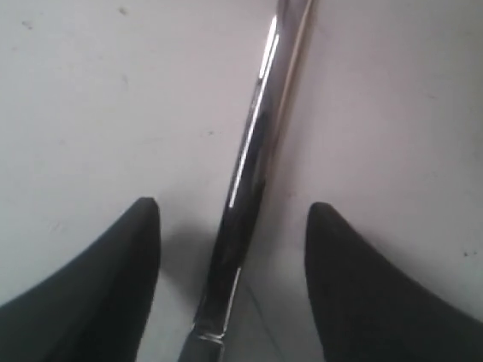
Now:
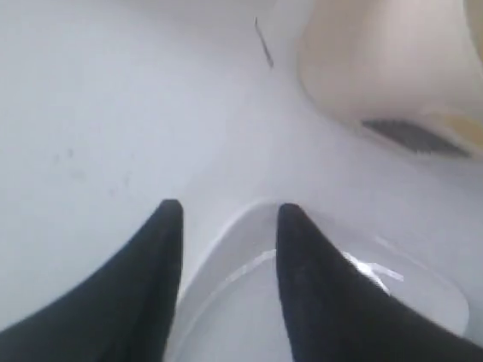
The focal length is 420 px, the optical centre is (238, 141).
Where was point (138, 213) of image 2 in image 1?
out of view
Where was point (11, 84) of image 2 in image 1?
out of view
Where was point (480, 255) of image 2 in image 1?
out of view
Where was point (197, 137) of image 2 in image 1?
out of view
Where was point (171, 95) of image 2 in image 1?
out of view
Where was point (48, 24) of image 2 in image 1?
out of view
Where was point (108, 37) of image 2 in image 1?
out of view
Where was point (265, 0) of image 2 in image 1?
out of view
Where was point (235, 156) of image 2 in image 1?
out of view
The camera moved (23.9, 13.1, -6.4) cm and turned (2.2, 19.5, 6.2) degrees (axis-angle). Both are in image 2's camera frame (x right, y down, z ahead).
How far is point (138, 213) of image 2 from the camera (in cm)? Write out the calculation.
Same point in image 1: out of view, so can't triangulate
Depth ≈ 26.5 cm
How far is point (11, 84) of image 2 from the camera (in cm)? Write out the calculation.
Same point in image 1: out of view, so can't triangulate
Depth ≈ 24.8 cm
